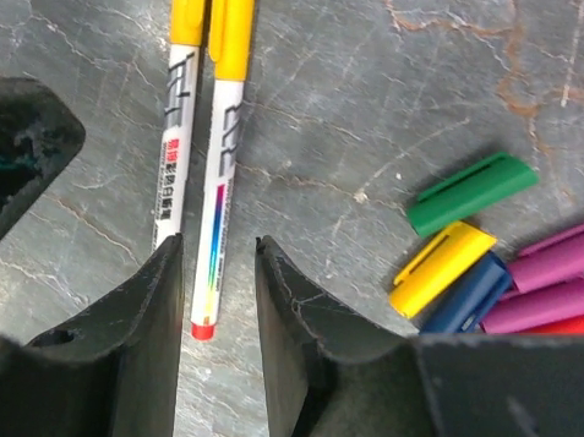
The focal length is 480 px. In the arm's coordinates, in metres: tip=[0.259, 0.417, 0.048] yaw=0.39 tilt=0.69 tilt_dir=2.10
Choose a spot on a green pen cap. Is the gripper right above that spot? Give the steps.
Green pen cap: pixel (498, 176)
Going straight down, the gripper lands at: (227, 230)
Offset right in the image ≈ 0.090 m
Offset up in the image ≈ 0.022 m
Image right, in the arm's axes = (cos(yaw), sin(yaw)) = (cos(0.39), sin(0.39)) = (0.925, 0.380)
Image up, in the arm's axes = (-sin(yaw), cos(yaw)) = (-0.380, 0.925)
Move = offset right · image right + offset up · image up = 0.090 · (0.925, 0.380) + 0.022 · (-0.380, 0.925) = (0.075, 0.055) m
Target = tip + move = (0.259, 0.417) + (0.075, 0.055) = (0.334, 0.472) m
Length of the move = √(0.075² + 0.055²) = 0.093 m
Lined up (within 0.02 m)? 0.093 ≥ 0.02, so no
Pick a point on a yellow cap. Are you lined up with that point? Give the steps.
Yellow cap: pixel (229, 33)
Going straight down, the gripper lands at: (227, 230)
Offset right in the image ≈ 0.001 m
Offset up in the image ≈ 0.068 m
Image right, in the arm's axes = (cos(yaw), sin(yaw)) = (cos(0.39), sin(0.39)) = (0.925, 0.380)
Image up, in the arm's axes = (-sin(yaw), cos(yaw)) = (-0.380, 0.925)
Move = offset right · image right + offset up · image up = 0.001 · (0.925, 0.380) + 0.068 · (-0.380, 0.925) = (-0.025, 0.063) m
Target = tip + move = (0.259, 0.417) + (-0.025, 0.063) = (0.234, 0.480) m
Length of the move = √((-0.025)² + 0.063²) = 0.068 m
Lined up (within 0.02 m)? 0.068 ≥ 0.02, so no
